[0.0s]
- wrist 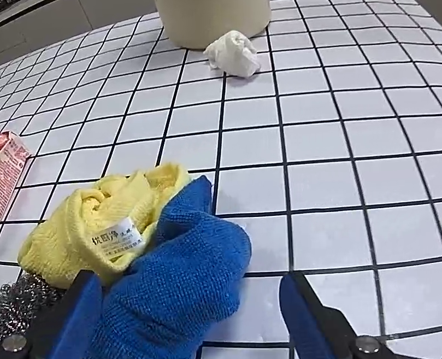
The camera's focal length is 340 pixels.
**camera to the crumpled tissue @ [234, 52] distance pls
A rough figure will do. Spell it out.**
two hundred seventy-four millimetres

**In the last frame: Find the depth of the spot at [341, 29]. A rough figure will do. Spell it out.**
three hundred thirty millimetres

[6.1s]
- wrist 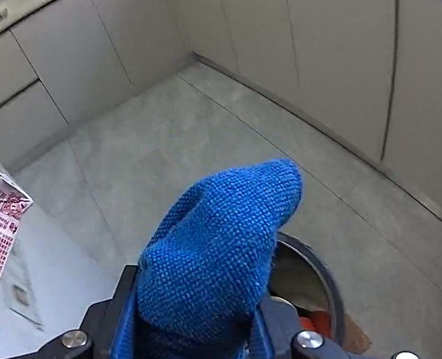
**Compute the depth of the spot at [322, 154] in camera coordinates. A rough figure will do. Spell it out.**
one thousand three hundred sixty-two millimetres

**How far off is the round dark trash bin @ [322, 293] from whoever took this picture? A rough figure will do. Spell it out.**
three hundred fifty-five millimetres

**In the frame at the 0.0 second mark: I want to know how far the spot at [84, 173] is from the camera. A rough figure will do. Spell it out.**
two hundred fifty-nine millimetres

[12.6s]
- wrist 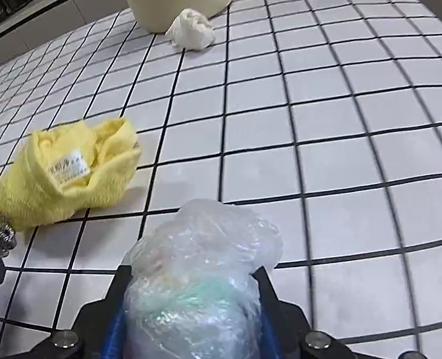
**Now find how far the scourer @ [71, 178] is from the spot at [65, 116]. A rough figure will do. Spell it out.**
one hundred seventy-three millimetres

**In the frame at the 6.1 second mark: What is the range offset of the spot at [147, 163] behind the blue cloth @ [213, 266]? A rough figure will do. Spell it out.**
one thousand four hundred sixty-eight millimetres

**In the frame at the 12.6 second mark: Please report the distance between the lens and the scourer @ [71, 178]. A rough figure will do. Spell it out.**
one hundred sixty-nine millimetres

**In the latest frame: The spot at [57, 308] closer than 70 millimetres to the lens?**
no

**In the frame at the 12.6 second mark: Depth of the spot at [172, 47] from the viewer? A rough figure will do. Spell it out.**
three hundred thirty-six millimetres

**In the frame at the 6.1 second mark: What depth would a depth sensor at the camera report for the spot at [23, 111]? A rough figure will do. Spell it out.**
one thousand six hundred one millimetres

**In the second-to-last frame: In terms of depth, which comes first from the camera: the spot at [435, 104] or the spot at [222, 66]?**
the spot at [435, 104]

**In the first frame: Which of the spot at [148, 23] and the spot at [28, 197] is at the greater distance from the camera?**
the spot at [148, 23]

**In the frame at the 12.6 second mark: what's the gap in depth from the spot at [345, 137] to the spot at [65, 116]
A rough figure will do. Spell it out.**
one hundred eighteen millimetres

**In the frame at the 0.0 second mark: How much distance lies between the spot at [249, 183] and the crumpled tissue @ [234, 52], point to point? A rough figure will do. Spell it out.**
one hundred twenty-four millimetres

